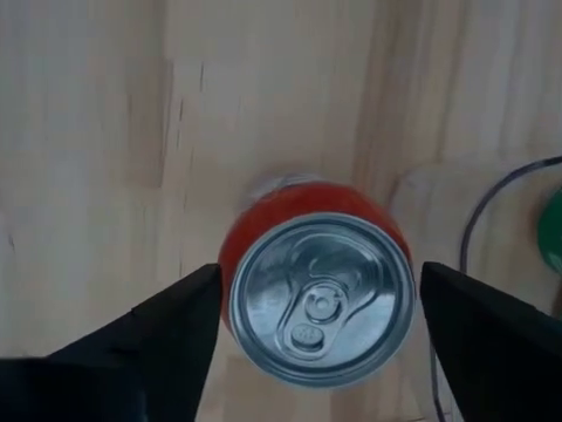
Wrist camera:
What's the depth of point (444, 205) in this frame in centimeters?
23.4 cm.
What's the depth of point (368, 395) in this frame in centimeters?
25.5 cm.
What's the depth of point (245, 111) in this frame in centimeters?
21.9 cm.
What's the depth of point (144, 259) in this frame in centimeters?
23.2 cm.
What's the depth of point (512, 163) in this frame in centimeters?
23.1 cm.
